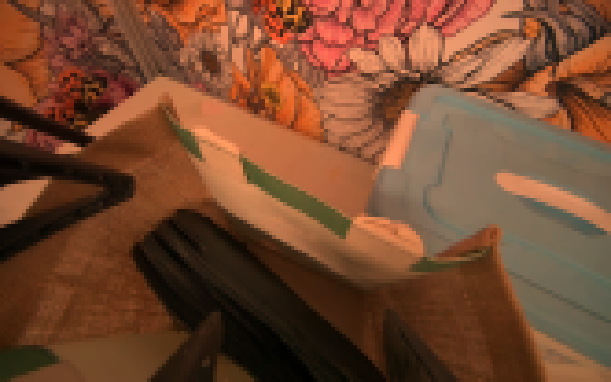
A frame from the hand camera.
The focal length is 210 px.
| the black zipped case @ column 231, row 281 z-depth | 17.6 centimetres |
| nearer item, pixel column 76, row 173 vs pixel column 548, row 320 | Pixel column 76, row 173 |
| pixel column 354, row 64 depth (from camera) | 35.6 centimetres |
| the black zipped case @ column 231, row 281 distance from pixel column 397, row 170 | 19.1 centimetres |
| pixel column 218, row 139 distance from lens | 14.3 centimetres |
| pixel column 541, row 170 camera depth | 23.8 centimetres |
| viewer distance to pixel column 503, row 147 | 25.0 centimetres |
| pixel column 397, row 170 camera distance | 22.6 centimetres |
